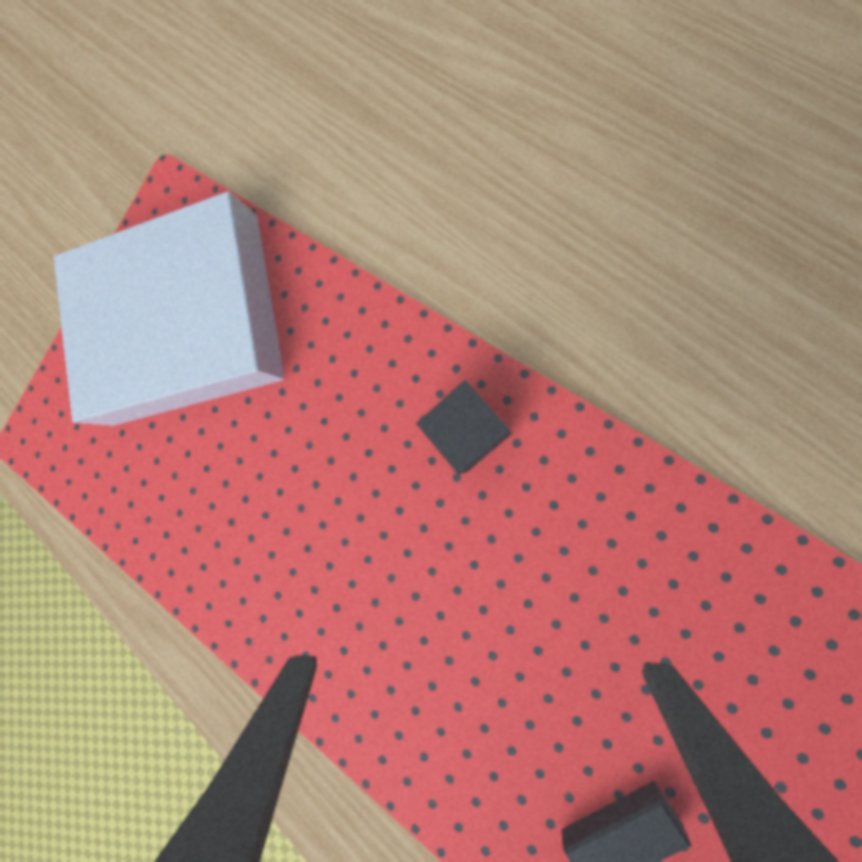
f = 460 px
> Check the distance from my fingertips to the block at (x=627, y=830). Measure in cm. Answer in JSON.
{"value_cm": 17.7}
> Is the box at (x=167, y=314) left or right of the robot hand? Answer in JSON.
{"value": "left"}
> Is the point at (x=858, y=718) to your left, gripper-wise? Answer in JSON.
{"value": false}
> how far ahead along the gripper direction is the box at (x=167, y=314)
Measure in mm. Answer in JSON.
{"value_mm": 186}
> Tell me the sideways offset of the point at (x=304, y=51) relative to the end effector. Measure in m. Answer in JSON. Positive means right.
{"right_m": -0.096}
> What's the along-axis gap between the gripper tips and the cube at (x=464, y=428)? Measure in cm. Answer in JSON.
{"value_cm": 12.3}
